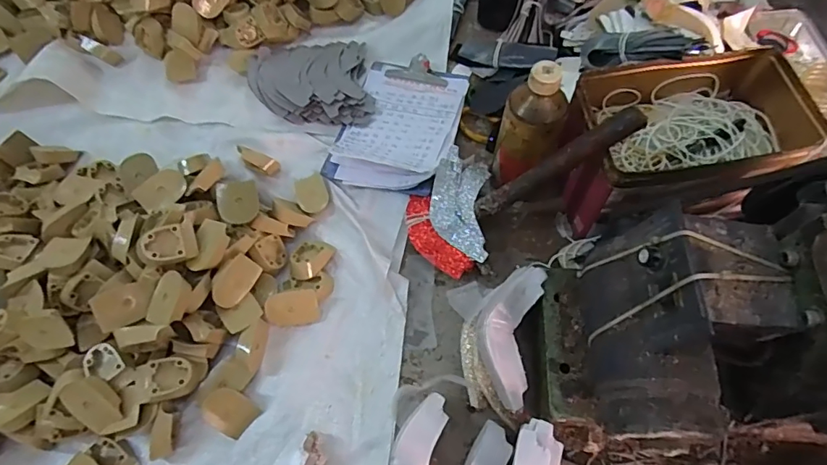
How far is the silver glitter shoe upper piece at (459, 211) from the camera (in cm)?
58.0
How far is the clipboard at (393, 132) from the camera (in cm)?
65.7
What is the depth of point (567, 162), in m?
0.498
